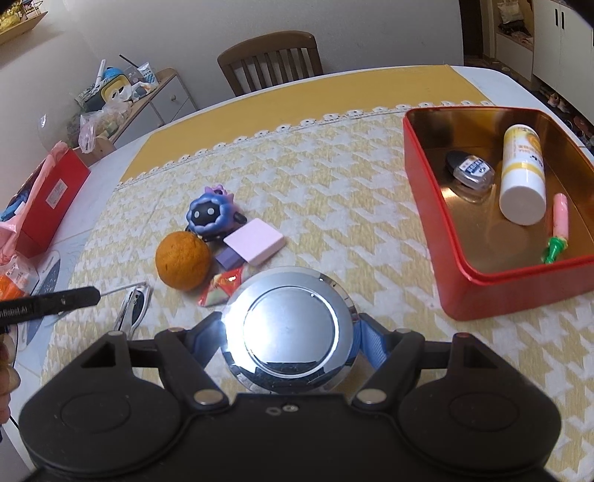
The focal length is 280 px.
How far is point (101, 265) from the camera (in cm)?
33.0
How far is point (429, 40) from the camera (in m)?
0.795
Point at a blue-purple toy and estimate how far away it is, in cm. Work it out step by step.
Position in the image: (213, 215)
Edge pixels: (200, 196), (224, 235)
Size in pixels = √((224 − 200)² + (235 − 196)²) = 46 px
True size ≈ 4.4 cm
Depth = focal length × true size / size in pixels = 280 × 4.4 / 46 = 26.8 cm
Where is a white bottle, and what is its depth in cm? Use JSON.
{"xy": [522, 196], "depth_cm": 15.5}
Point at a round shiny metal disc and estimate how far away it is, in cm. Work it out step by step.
Position in the image: (289, 320)
Edge pixels: (225, 330), (353, 330)
Size in pixels = 353 − 225 = 128 px
True size ≈ 5.7 cm
Depth = focal length × true size / size in pixels = 280 × 5.7 / 128 = 12.5 cm
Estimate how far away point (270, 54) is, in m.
0.896
